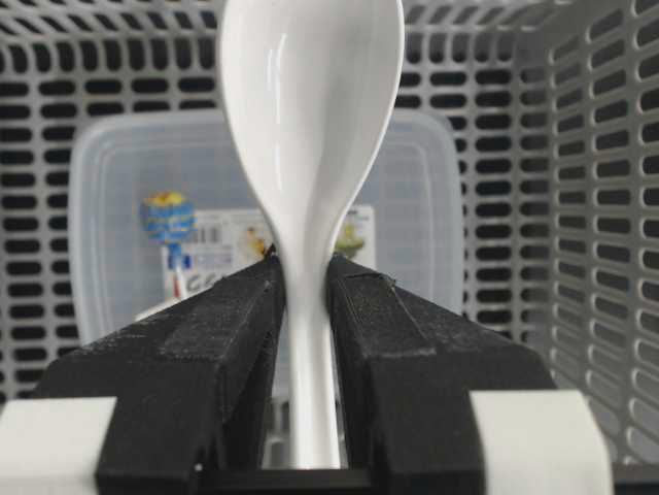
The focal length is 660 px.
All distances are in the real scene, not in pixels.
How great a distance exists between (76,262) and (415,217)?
0.18 m

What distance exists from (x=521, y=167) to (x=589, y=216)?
7.0cm

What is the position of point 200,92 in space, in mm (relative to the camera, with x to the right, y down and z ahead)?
(-76, -98, 426)

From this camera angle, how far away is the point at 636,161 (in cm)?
33.4

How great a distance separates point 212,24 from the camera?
39.7 centimetres

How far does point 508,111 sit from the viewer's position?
16.96 inches

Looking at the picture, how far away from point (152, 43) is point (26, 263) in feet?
0.55

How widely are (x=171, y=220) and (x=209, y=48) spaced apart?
14.8cm

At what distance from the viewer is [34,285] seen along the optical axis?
436mm

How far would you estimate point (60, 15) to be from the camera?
0.37 metres

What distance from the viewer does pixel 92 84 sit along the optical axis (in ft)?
1.39

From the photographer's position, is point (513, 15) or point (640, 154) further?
point (513, 15)

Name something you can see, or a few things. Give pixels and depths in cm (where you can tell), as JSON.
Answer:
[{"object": "clear lidded food box", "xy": [114, 207]}, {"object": "chinese spoon", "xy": [308, 114]}, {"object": "blue-topped lollipop", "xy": [167, 220], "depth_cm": 32.3}]

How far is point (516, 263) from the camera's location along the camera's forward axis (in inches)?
17.33

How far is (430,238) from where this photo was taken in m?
0.36

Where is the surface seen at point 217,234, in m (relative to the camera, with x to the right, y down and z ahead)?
(-0.053, -0.005, 0.352)

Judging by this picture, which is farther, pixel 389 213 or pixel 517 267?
pixel 517 267
